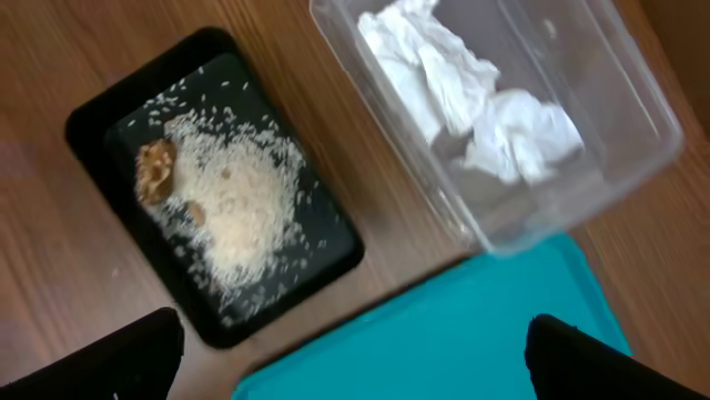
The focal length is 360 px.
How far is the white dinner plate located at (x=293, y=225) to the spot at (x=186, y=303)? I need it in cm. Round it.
The camera can't see the white dinner plate from here.
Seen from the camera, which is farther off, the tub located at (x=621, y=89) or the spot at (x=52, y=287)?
the spot at (x=52, y=287)
